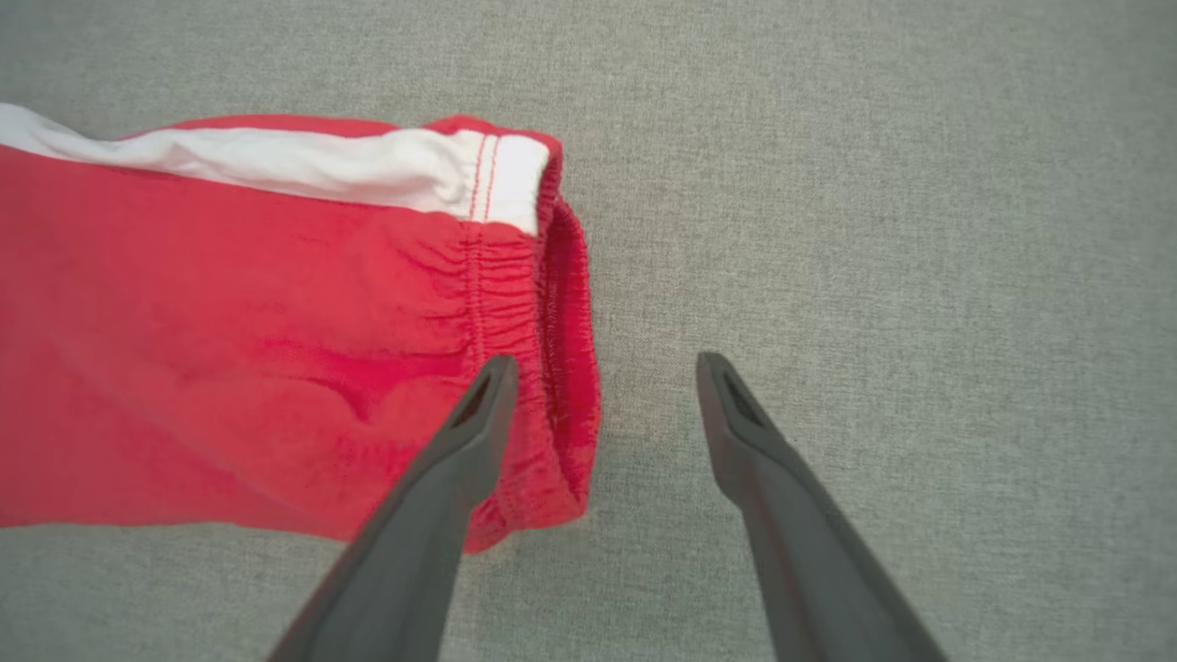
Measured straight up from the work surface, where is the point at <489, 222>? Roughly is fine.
6cm.
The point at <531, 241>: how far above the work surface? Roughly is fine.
6cm.
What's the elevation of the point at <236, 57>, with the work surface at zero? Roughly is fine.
0cm.
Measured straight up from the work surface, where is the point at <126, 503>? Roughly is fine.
2cm.
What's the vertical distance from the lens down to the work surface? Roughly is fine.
17cm.
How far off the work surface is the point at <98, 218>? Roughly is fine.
3cm.
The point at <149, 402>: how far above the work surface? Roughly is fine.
4cm.
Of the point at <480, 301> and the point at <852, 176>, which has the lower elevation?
The point at <852, 176>.
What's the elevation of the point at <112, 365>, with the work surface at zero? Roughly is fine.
4cm.
